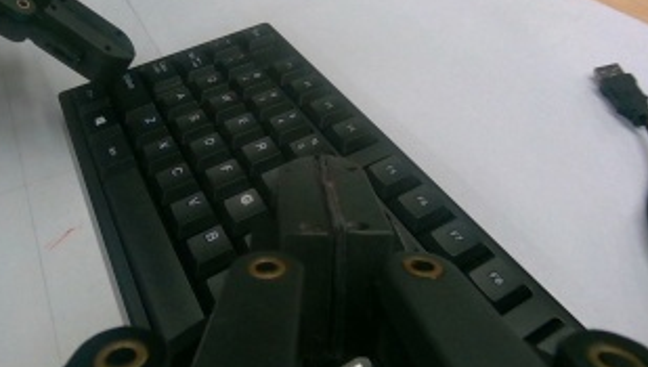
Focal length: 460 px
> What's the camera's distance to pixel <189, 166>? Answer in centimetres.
Around 19.6 centimetres.
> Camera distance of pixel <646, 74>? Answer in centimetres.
Close to 28.3 centimetres.
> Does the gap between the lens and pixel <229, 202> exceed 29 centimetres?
No
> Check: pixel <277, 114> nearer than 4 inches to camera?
No
